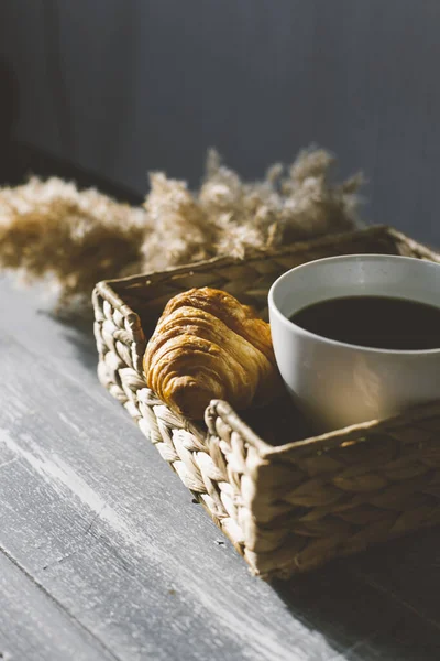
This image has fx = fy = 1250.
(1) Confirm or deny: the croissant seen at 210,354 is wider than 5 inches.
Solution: nope
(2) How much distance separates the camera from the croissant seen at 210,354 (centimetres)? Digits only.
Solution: 74.5
